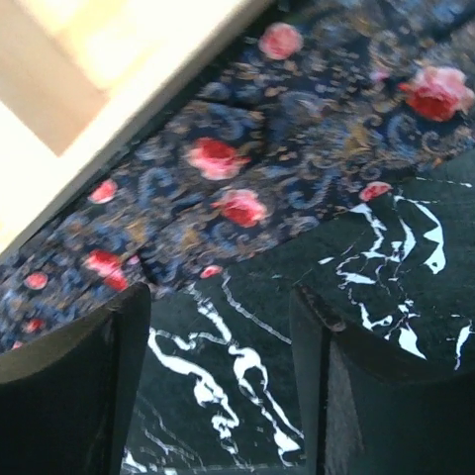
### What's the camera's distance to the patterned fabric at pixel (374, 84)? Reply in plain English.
In camera coordinates, the patterned fabric at pixel (374, 84) has a depth of 0.139 metres.

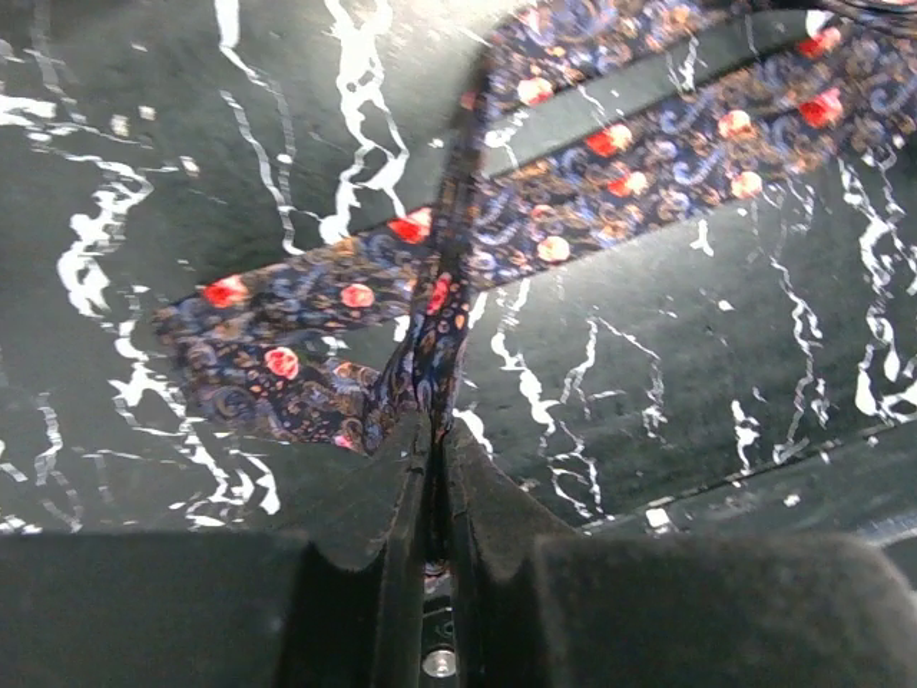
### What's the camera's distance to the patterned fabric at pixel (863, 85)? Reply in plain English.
In camera coordinates, the patterned fabric at pixel (863, 85) has a depth of 0.251 metres.

